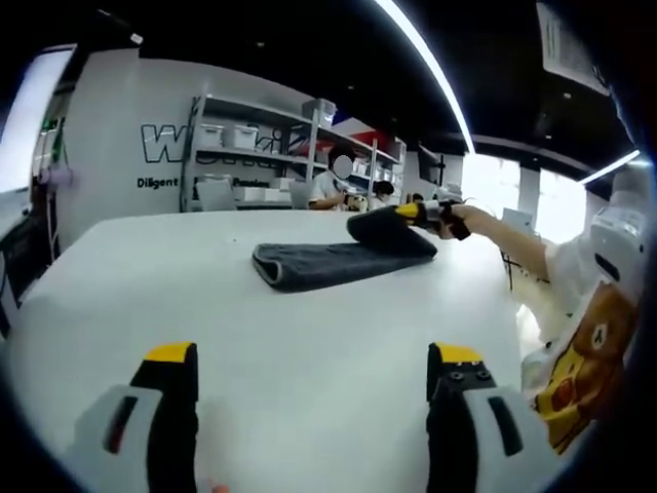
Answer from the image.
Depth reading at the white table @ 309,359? 0.17 meters
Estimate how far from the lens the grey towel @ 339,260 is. 0.39 meters
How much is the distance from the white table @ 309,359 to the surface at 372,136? 5.52 meters
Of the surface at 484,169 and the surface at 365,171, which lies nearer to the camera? the surface at 365,171
